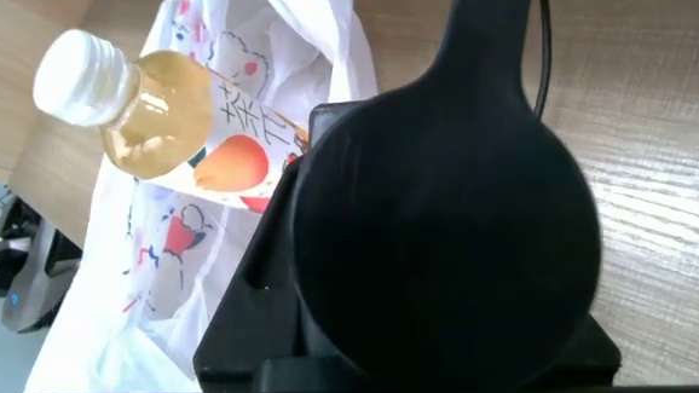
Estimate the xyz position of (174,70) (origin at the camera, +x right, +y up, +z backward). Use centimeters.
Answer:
(-8.8, 6.4, -19.6)

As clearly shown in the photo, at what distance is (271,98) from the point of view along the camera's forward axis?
35.9 cm

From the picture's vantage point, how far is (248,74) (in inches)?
14.59

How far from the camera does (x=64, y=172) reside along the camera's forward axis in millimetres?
471

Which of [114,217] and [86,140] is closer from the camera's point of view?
[114,217]

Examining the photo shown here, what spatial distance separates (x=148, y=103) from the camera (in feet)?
0.611

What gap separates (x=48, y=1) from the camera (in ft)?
1.719

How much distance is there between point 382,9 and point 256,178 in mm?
184

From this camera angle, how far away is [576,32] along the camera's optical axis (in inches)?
9.53

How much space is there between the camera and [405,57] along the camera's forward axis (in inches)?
11.74

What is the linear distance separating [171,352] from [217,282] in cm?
6.2

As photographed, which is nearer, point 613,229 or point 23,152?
point 613,229

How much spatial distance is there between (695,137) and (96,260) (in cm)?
34.1

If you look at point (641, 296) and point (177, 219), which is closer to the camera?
point (641, 296)

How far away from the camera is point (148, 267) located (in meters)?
0.280

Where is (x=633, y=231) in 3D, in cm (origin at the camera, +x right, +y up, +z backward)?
(14.7, -1.8, -20.8)

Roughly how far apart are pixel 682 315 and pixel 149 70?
0.280 metres

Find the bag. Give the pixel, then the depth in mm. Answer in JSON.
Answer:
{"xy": [185, 272], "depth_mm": 340}

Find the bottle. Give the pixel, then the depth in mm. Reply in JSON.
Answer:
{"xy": [137, 98], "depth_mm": 183}
